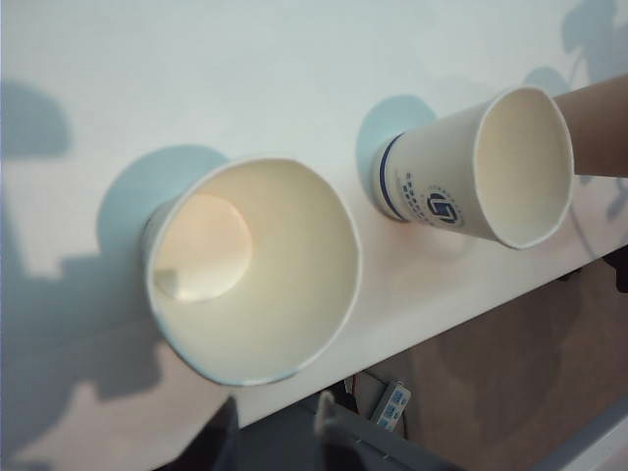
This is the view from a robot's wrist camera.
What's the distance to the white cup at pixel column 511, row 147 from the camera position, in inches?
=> 9.3
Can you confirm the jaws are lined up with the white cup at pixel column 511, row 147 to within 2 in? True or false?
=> False
